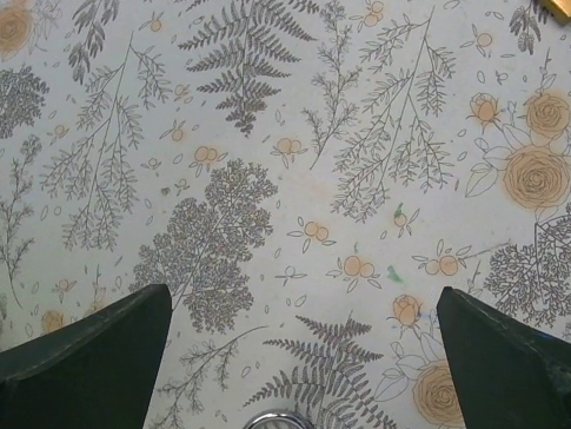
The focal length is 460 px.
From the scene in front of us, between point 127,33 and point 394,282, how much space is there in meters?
0.27

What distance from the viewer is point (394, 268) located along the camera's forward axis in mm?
293

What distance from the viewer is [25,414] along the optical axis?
0.08 metres

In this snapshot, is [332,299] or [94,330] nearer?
[94,330]

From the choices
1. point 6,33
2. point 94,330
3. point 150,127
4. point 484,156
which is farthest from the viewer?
point 6,33

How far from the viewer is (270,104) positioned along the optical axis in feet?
1.08

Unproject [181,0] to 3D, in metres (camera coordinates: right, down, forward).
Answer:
(-0.077, -0.159, 0.356)

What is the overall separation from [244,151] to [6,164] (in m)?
0.19

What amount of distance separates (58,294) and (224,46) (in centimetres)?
21.6

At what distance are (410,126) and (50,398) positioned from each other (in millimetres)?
271

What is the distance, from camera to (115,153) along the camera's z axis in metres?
0.35

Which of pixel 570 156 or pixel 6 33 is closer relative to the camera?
pixel 570 156

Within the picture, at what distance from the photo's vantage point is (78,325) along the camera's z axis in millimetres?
108

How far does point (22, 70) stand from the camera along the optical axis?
0.38 metres

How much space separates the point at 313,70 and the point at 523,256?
7.30 inches

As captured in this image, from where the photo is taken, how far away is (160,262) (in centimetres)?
32.7

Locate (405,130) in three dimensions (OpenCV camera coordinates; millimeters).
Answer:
(80, -55, 305)

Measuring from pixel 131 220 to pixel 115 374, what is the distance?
239 millimetres

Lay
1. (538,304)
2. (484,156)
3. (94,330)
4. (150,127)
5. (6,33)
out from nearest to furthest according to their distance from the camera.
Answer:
(94,330), (538,304), (484,156), (150,127), (6,33)

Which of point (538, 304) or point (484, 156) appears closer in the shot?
point (538, 304)

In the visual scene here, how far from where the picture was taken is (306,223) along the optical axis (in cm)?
31.0

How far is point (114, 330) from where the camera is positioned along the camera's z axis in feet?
0.36

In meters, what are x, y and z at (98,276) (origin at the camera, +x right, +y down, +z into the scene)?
(-0.134, 0.045, 0.336)
